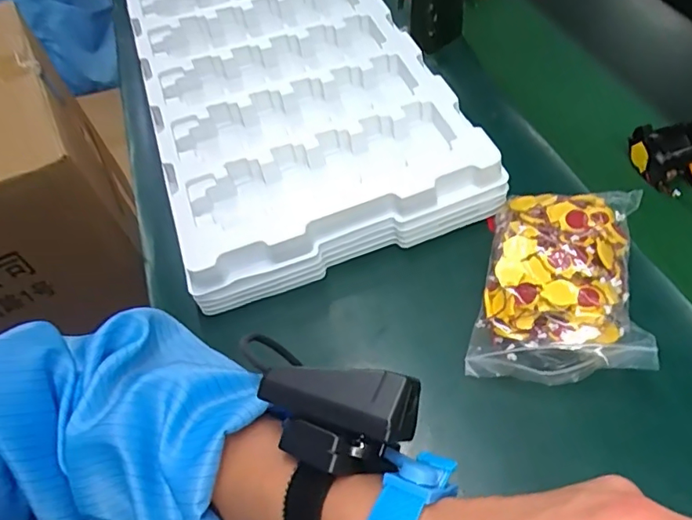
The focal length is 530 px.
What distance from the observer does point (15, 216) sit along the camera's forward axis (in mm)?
475

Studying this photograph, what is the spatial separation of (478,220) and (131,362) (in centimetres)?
26.5

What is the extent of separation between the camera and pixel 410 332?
1.183ft

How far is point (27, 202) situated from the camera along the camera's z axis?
47.4cm

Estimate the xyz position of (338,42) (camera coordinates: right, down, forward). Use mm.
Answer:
(-4, -210, 529)

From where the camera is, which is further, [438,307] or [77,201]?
[77,201]

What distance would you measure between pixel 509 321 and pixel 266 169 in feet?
0.741

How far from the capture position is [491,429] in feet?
1.063

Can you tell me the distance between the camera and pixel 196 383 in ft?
0.915

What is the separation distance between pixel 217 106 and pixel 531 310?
0.320 metres

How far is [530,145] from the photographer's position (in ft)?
1.526

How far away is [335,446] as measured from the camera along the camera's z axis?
0.716ft

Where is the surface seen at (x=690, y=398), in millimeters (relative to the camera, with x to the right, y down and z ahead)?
(213, 85, 297)

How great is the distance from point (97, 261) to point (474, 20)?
52.0 centimetres

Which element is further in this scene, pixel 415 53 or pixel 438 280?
pixel 415 53

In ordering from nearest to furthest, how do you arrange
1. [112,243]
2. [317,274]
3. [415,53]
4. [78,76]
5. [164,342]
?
1. [164,342]
2. [317,274]
3. [415,53]
4. [112,243]
5. [78,76]

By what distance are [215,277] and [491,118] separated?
0.924 ft

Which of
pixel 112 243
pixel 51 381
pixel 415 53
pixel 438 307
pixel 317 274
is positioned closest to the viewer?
pixel 51 381

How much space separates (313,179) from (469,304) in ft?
0.572

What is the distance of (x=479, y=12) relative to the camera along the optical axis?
2.178 ft

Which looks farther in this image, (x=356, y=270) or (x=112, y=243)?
(x=112, y=243)

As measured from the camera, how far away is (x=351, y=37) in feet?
1.746

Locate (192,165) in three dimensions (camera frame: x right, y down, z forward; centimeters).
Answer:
(-12.1, -7.5, 44.6)
